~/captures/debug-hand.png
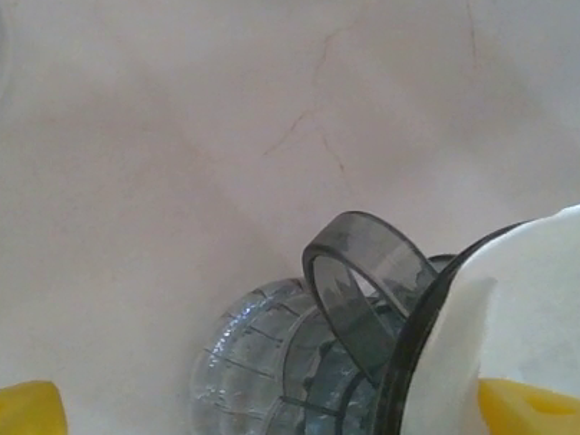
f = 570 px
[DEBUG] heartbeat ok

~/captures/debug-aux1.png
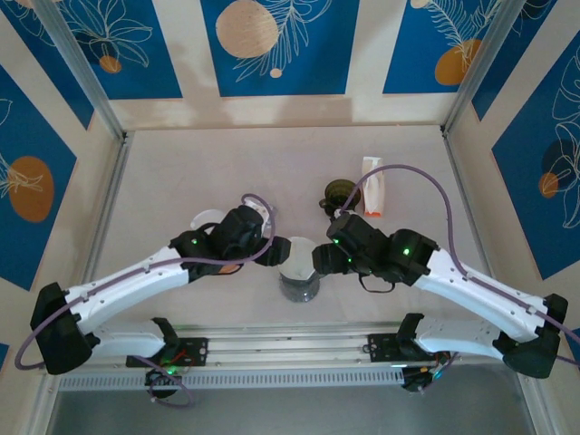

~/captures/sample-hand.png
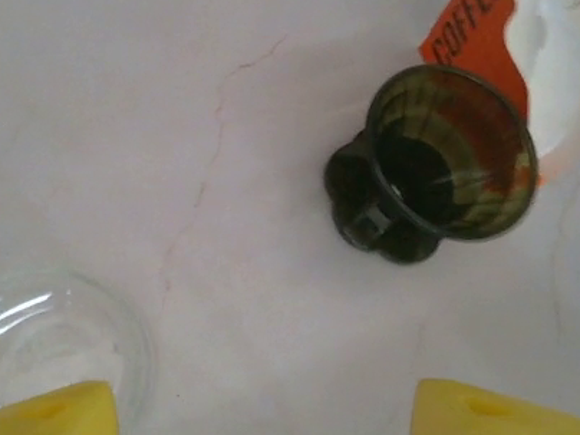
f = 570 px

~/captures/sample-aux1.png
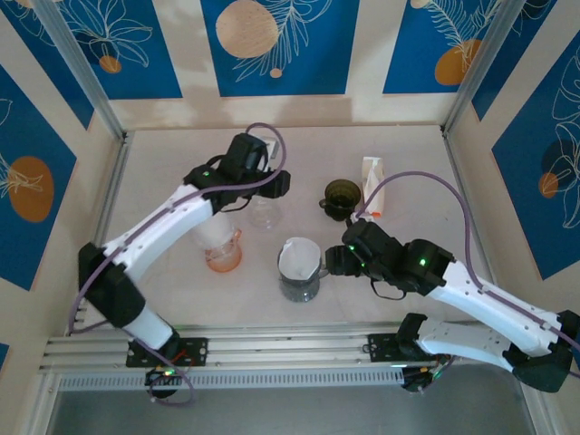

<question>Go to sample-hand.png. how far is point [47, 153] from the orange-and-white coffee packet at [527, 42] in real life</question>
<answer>29.1 cm</answer>
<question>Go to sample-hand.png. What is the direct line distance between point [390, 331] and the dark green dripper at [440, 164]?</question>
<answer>11.1 cm</answer>
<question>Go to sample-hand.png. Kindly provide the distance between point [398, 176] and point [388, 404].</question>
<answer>14.7 cm</answer>
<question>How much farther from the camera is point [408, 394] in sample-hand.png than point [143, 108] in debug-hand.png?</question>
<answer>7.9 cm</answer>
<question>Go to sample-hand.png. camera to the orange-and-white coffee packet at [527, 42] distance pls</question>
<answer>33.3 cm</answer>
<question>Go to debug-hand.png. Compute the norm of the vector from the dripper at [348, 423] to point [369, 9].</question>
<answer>25.3 cm</answer>
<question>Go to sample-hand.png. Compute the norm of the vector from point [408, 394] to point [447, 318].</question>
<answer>5.7 cm</answer>
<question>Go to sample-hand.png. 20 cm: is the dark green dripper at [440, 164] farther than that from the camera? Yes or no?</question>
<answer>yes</answer>
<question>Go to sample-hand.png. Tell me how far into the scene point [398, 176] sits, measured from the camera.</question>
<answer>38.6 cm</answer>
